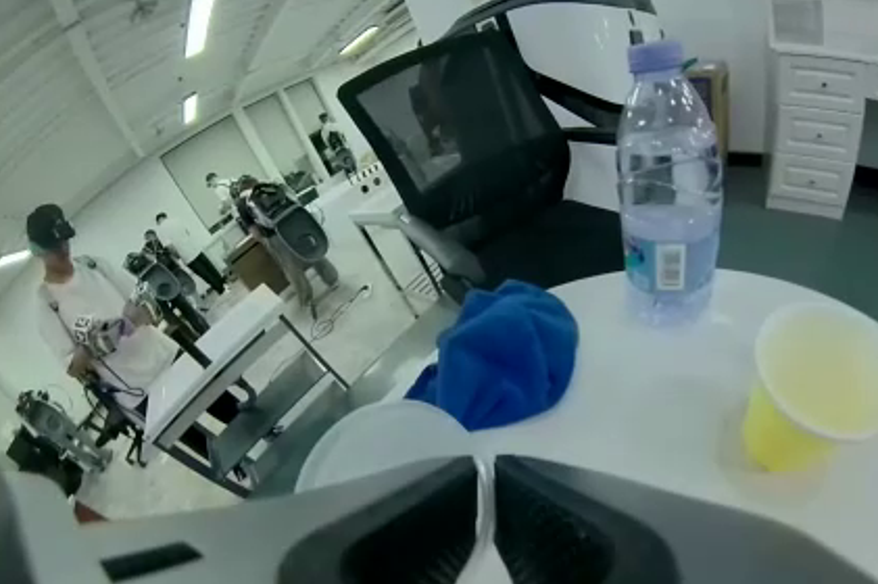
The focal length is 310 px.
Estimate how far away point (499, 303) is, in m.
0.246
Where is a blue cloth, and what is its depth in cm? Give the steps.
Position in the image: (503, 366)
Edges: (451, 330), (561, 393)
Apparent size = √((561 − 451)² + (393 − 330)²) = 127 px
Physical size ≈ 9.1 cm
Distance from the camera = focal length × physical size / apparent size = 310 × 9.1 / 127 = 22.2 cm
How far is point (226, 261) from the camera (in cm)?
240.5
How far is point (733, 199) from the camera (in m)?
1.330
